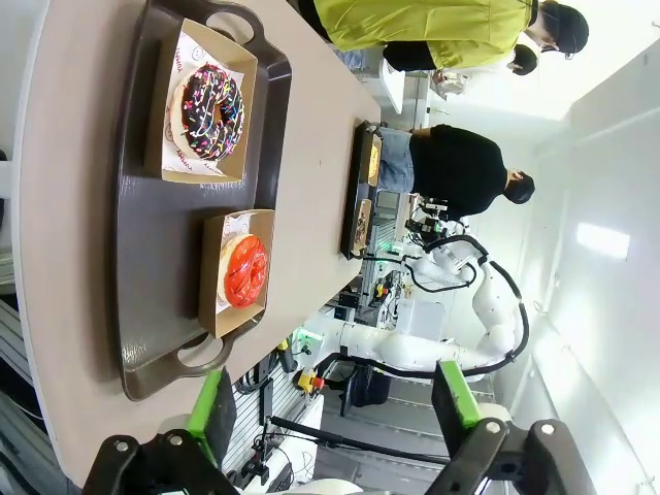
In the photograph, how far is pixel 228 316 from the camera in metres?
0.429

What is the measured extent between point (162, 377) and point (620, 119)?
3.536m

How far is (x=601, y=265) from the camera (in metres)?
2.542

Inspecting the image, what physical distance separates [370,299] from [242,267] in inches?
94.30

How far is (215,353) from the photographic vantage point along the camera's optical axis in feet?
1.535

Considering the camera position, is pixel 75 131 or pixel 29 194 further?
pixel 75 131

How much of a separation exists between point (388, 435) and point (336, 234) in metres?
3.391

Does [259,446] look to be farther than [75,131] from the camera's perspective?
Yes

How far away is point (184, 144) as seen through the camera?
0.307 meters

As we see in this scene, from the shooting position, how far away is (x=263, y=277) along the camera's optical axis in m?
0.493

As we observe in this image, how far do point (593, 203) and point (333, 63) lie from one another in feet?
10.563

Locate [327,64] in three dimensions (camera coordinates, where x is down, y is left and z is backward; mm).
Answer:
(-376, 5, -684)

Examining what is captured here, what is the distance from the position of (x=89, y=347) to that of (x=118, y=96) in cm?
21.3

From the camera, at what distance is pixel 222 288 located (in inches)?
16.45

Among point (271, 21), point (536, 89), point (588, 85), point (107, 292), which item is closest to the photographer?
point (107, 292)

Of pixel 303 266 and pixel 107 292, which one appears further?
pixel 303 266

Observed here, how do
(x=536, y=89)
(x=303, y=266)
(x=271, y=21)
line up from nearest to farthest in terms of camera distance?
1. (x=271, y=21)
2. (x=303, y=266)
3. (x=536, y=89)

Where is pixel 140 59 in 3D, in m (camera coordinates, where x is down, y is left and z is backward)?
(-0.168, 0.165, -0.266)

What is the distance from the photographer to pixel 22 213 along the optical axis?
194mm

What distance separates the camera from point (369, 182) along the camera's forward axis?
1.059 metres

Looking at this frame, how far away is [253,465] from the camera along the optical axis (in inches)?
38.73

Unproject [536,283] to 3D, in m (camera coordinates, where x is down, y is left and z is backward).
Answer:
(0.366, -2.482, -4.014)

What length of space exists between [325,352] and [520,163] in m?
4.439
